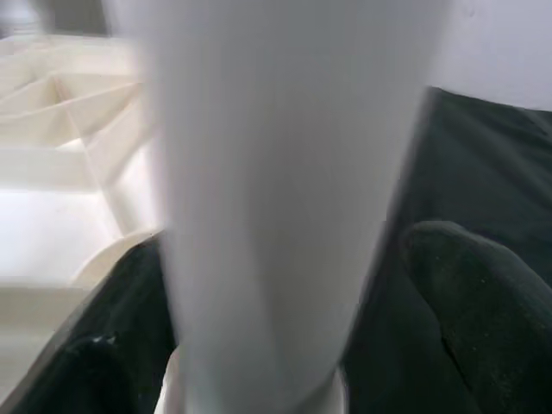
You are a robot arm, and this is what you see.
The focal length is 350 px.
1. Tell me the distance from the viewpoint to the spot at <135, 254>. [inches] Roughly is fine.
About 3 in from the camera.
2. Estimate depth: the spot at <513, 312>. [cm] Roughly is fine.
Estimated at 6 cm.
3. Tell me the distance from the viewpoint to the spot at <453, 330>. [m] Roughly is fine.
It's 0.07 m away.
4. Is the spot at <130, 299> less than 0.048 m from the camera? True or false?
false
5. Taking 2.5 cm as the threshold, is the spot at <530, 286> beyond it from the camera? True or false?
true
